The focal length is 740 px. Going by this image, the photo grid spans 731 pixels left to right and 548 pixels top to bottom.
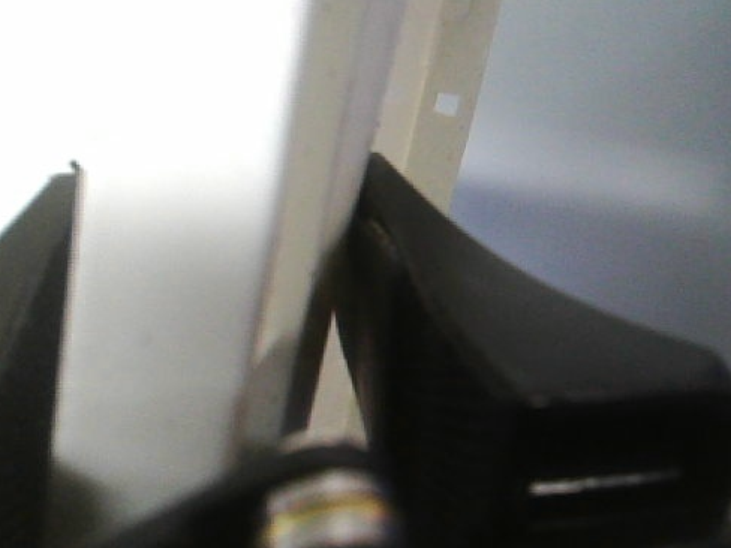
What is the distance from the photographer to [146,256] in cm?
7.5

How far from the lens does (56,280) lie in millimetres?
94

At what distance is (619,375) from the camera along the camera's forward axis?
2.29 inches

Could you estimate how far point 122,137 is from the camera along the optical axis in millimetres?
73

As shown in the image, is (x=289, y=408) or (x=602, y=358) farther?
(x=289, y=408)

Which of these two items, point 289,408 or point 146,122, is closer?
point 146,122

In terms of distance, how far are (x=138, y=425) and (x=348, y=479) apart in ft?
0.094

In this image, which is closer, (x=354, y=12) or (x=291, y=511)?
(x=291, y=511)

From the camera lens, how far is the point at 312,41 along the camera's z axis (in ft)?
0.237

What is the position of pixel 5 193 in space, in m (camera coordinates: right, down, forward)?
(-0.106, -0.024, 0.224)

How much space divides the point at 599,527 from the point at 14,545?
5.9 cm

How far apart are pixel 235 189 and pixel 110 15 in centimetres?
2.1

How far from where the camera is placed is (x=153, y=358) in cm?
7.7

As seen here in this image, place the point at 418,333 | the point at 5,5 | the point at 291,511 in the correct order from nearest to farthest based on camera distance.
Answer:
the point at 291,511, the point at 418,333, the point at 5,5

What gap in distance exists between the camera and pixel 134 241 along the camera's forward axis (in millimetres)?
75

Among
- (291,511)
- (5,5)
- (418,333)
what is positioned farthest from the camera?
(5,5)

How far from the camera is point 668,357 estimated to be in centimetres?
6.1

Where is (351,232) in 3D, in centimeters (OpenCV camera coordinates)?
(-0.2, -0.6, 11.3)

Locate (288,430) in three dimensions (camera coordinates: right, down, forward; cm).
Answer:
(-1.1, 2.1, 10.3)

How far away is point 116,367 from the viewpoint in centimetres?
7.7
